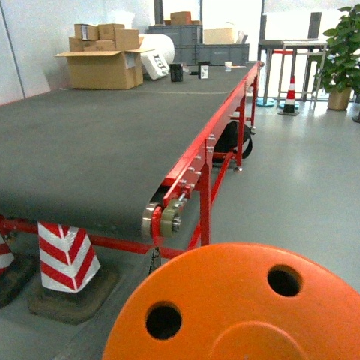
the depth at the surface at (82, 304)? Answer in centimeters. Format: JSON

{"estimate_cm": 135.0}

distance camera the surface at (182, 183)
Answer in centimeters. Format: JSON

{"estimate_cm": 80.7}

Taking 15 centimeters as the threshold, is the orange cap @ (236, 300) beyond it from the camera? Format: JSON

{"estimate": false}

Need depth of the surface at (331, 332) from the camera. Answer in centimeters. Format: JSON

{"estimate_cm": 6.9}

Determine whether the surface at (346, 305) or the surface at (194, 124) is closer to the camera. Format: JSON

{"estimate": "surface at (346, 305)"}

